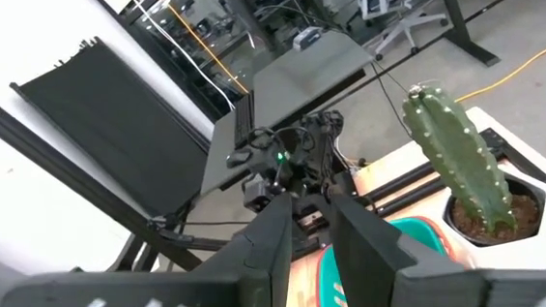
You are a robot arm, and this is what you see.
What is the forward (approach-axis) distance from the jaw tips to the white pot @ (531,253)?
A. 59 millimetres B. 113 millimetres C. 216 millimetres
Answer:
C
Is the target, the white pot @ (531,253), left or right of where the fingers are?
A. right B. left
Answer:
A
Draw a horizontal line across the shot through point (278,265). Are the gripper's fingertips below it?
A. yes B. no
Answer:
B
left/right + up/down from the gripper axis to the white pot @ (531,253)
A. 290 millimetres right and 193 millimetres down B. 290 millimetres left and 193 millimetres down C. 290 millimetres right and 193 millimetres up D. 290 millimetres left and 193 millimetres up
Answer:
A
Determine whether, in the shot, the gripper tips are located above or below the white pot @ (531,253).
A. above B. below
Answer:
A
